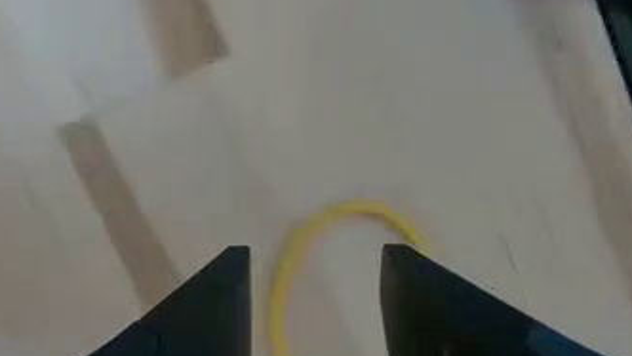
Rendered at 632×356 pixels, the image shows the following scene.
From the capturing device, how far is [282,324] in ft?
0.51

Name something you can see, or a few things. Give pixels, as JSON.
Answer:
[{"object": "yellow rubber band", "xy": [318, 316]}]

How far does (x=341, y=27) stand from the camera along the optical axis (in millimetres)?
155

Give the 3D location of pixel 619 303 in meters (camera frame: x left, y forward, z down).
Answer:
(-0.087, 0.186, 0.036)

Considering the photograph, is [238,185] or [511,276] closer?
[238,185]

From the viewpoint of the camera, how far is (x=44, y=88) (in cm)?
13.6

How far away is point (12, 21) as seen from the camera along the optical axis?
0.13 metres

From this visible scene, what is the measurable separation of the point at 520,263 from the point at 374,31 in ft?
0.25

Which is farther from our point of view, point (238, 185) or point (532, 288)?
point (532, 288)

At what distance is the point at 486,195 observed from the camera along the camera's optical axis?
17.0 centimetres

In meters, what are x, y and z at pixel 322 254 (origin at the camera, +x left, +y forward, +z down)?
(-0.001, 0.158, 0.019)

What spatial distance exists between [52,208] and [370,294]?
0.08m

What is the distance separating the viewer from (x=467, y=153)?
168 mm

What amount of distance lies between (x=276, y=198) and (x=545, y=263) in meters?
0.08

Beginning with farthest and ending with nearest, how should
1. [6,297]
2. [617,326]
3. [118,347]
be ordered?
[617,326]
[6,297]
[118,347]

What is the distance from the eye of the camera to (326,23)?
154mm

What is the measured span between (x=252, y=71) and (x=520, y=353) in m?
0.10

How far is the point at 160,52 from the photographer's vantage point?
14.3 centimetres
